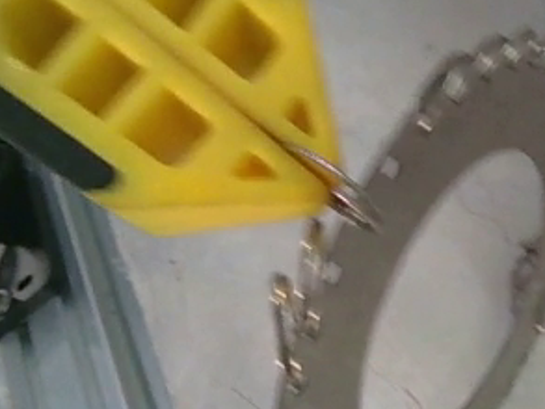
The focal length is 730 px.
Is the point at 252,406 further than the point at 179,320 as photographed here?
No

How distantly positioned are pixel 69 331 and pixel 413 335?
0.587 feet

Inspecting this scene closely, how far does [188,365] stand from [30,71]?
0.22m

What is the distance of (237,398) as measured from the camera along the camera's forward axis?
29.7 centimetres

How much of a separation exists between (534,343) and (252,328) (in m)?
0.12

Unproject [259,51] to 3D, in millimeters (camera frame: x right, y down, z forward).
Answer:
(-2, -26, 129)

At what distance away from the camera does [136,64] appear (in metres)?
0.12

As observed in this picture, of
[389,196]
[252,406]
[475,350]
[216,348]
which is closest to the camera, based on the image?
[389,196]

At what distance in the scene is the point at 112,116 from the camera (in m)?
0.12

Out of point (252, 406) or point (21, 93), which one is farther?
point (252, 406)

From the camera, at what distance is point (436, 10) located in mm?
324

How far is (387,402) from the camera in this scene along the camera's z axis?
10.25 inches

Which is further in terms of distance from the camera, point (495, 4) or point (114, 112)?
point (495, 4)

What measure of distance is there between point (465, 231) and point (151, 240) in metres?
0.16

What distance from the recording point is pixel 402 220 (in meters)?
0.14

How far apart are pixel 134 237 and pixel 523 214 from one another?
192 mm

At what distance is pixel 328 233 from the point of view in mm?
135

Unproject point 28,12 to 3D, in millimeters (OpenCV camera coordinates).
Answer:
(-36, -28, 117)

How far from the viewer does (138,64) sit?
4.63 inches

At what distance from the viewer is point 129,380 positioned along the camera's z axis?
334 mm

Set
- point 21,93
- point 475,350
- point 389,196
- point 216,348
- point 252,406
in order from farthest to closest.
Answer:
point 216,348
point 252,406
point 475,350
point 389,196
point 21,93

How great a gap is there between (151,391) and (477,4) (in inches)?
8.64

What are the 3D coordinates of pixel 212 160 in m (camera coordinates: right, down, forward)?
(-0.009, -0.007, 0.120)
